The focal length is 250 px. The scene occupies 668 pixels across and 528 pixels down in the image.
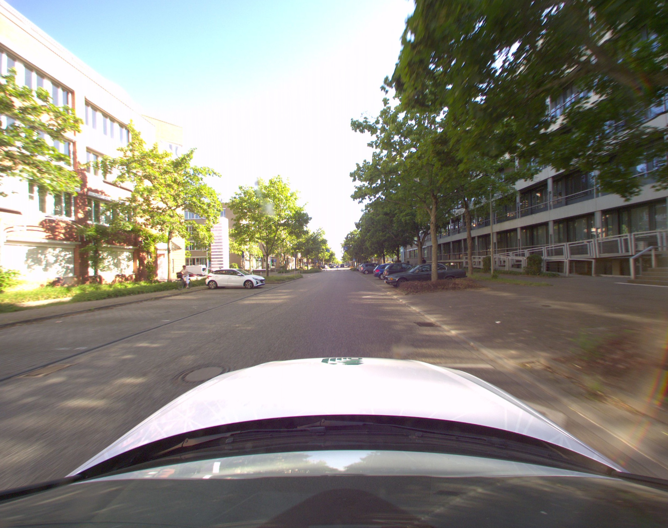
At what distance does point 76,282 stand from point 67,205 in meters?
5.12

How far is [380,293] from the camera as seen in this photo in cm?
1291

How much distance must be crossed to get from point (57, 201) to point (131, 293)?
8318mm

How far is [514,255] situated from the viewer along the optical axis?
2260 centimetres

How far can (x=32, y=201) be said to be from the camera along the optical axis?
14.7m

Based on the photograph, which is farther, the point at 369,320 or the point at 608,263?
the point at 608,263

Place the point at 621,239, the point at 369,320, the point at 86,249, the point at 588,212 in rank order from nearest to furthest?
the point at 369,320
the point at 621,239
the point at 86,249
the point at 588,212

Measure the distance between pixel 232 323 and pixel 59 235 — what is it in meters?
17.4

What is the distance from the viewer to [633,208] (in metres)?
16.0

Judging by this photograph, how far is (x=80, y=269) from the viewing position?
1678cm

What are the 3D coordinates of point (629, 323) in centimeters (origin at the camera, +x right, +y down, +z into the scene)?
(373, 77, 321)

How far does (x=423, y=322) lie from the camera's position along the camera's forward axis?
6.61 m

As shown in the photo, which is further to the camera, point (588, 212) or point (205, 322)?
point (588, 212)

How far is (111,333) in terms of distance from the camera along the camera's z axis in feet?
20.4

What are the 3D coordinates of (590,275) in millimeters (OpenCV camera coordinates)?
(15329, 792, 15205)

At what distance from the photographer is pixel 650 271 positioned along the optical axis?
11270 millimetres

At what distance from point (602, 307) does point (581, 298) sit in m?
1.57

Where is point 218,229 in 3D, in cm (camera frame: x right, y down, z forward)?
(-1632, -442, 3386)

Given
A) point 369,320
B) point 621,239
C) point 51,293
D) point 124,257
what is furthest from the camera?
point 124,257

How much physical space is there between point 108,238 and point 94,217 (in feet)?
6.79

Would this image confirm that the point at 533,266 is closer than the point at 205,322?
No

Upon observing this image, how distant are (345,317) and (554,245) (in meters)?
19.1

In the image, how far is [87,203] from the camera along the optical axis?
1736 cm
